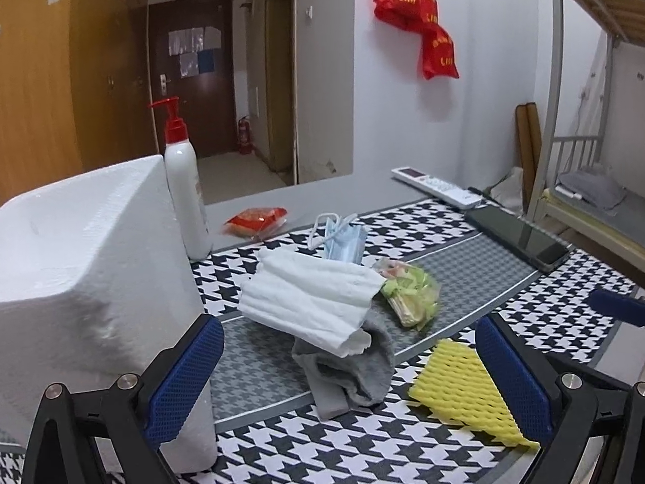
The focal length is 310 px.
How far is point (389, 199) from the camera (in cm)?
51.9
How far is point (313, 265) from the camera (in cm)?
22.3
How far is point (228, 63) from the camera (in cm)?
313.0
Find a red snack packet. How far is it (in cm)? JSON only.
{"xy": [257, 221], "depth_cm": 40.3}
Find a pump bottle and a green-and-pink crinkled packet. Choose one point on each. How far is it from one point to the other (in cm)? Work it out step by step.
Pump bottle: at (187, 198), depth: about 32.0 cm
Green-and-pink crinkled packet: at (409, 291), depth: about 26.9 cm
Difference in the image plane: about 25.7 cm
Depth difference = 32.0 - 26.9 = 5.1 cm
Total distance = sqrt(difference in the image plane^2 + depth difference^2) = sqrt(25.7^2 + 5.1^2) = 26.2 cm
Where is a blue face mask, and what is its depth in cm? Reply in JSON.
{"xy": [341, 238], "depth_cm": 25.4}
